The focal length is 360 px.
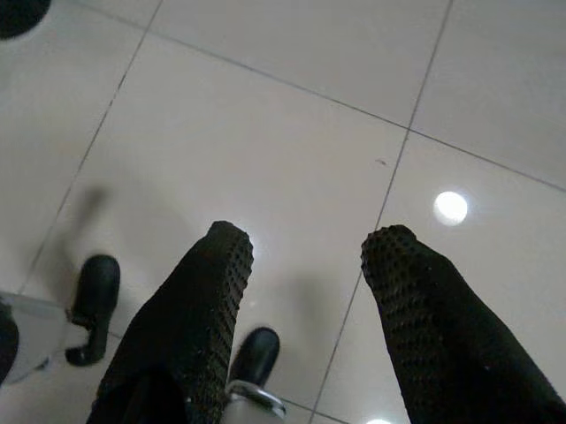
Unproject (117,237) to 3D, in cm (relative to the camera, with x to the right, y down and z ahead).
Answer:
(-28.1, 4.6, 61.6)

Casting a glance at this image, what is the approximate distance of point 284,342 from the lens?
1.994 ft

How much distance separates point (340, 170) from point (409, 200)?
0.138 metres

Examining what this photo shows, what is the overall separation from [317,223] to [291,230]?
49mm

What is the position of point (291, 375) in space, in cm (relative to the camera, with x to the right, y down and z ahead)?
(1.6, 27.8, 60.5)

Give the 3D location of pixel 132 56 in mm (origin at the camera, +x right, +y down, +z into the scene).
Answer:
(-275, -284, 661)

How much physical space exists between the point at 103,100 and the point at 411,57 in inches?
22.63

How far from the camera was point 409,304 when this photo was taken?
0.073m

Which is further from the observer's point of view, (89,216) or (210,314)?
(89,216)

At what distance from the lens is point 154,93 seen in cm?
65.3

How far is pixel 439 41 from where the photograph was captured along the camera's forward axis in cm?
68.6

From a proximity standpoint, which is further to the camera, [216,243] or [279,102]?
[279,102]

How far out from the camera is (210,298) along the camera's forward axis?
67mm

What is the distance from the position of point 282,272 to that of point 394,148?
30.2 centimetres

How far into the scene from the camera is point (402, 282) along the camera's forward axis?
0.245 ft

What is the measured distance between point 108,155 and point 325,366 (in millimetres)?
523

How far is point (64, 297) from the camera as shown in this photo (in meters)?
0.607

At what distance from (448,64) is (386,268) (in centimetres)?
72.2

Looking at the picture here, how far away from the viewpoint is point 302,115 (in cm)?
65.5

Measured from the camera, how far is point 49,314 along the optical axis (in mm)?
423
